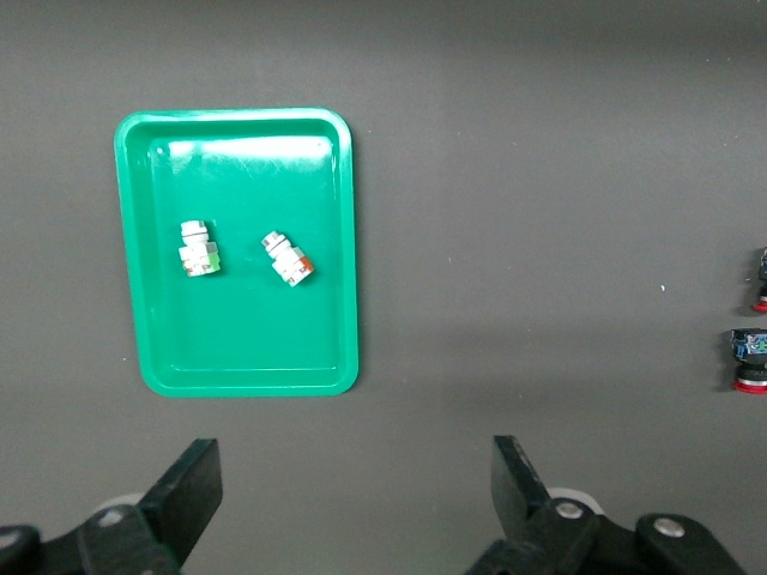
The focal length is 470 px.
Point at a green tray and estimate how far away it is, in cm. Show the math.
Location: (233, 332)
Edge pixels: (232, 110), (240, 395)
Size in pixels = sqrt((240 - 232)^2 + (395 - 110)^2) = 285 px
Physical size ≈ 33.0 cm
Distance = focal length * physical size / size in pixels = 470 * 33.0 / 285 = 54.4 cm
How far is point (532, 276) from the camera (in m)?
0.562
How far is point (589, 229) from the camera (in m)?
0.551
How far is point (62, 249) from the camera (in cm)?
56.2
